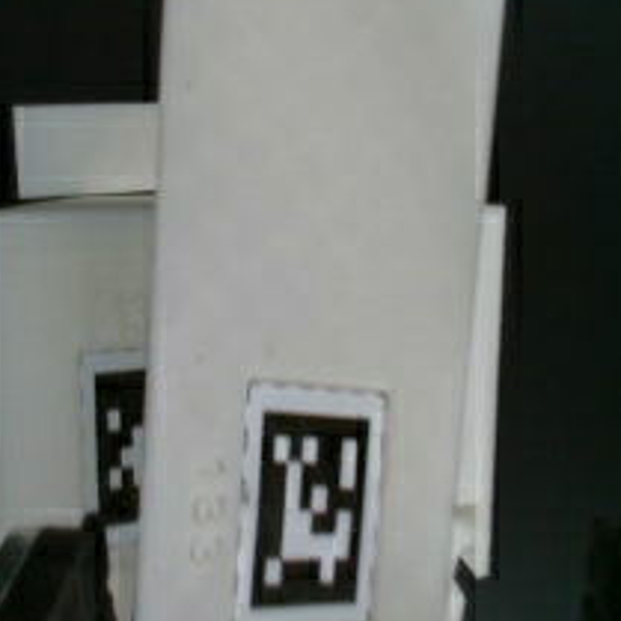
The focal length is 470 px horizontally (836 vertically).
For the surface at (209, 194) versus the surface at (574, 459), closer to the camera is the surface at (209, 194).
Of the surface at (289, 224) and the surface at (105, 340), the camera is closer to the surface at (289, 224).
From the viewpoint, the surface at (563, 120) is farther than the surface at (456, 49) by approximately 20.8 cm.
